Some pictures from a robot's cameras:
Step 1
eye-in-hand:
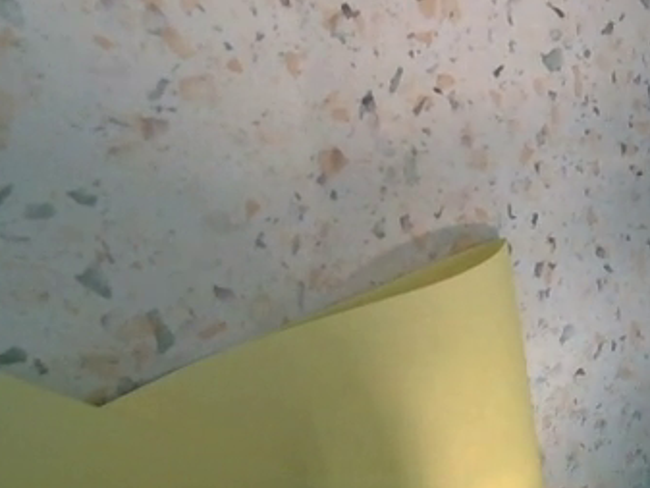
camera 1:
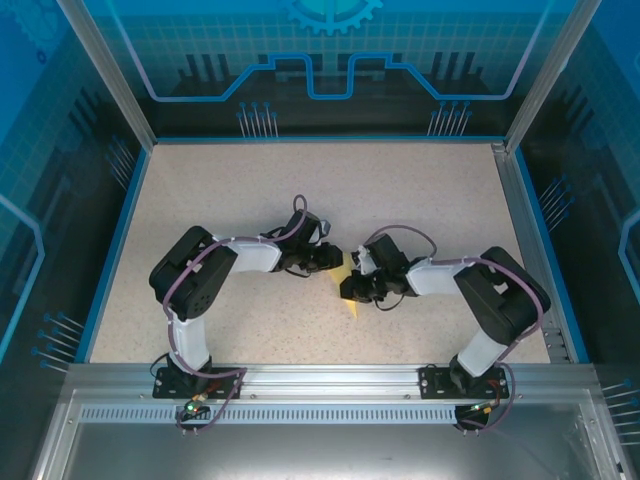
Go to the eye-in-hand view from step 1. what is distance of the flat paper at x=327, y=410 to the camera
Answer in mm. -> 92
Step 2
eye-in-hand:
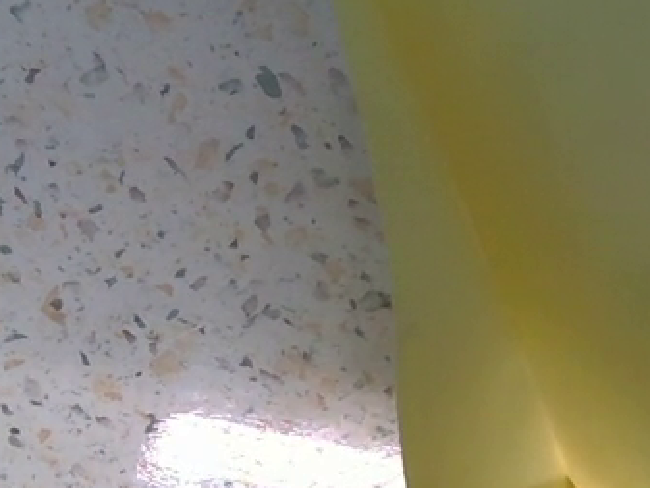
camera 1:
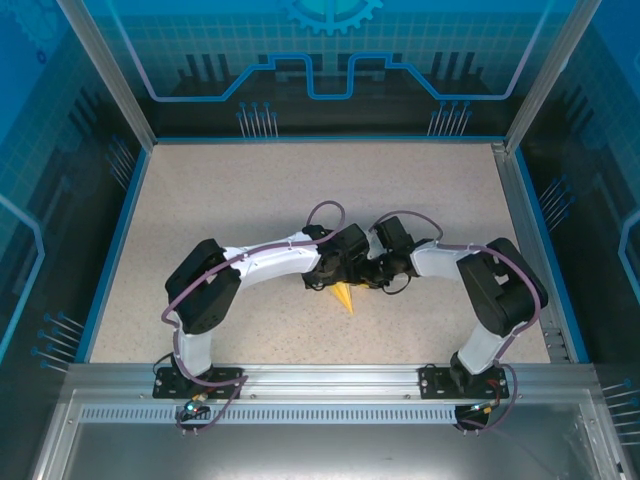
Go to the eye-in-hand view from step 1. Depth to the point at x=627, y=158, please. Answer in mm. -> 124
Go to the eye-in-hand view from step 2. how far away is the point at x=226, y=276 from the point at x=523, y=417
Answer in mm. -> 55
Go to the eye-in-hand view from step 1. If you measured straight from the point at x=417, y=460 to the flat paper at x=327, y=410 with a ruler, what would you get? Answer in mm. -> 18
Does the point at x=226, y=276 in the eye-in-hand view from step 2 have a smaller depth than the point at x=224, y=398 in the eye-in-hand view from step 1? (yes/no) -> No.
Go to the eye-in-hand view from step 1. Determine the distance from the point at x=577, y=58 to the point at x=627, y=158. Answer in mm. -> 21
